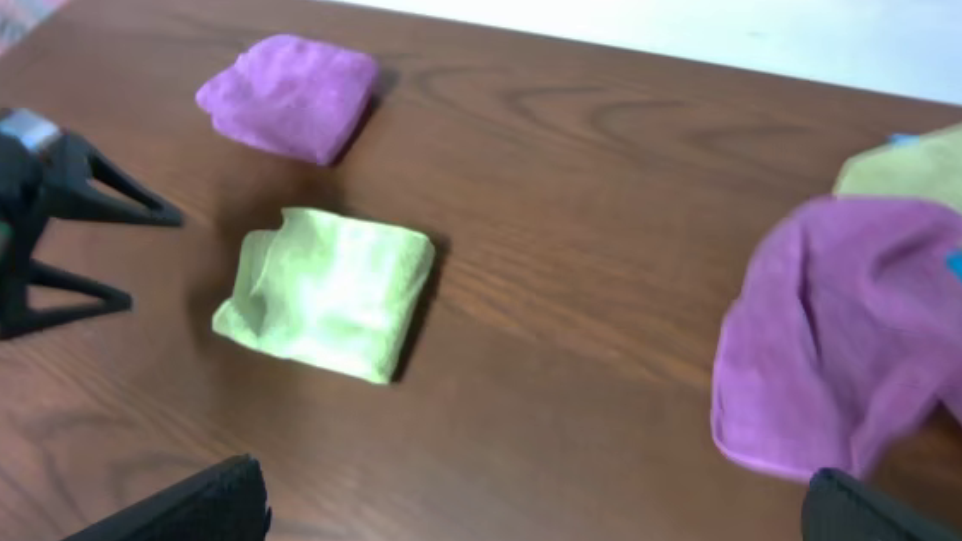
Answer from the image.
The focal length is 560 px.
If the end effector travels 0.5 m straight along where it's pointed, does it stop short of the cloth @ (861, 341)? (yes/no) No
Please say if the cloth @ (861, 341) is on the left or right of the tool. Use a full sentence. With respect to the fingers, the cloth @ (861, 341) is located on the right.
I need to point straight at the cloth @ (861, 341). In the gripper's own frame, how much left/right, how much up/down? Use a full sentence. The in-plane displacement from the gripper axis to the cloth @ (861, 341) amounts to 0.238 m right and 0.119 m down.
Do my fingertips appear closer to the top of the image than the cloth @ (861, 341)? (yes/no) No.
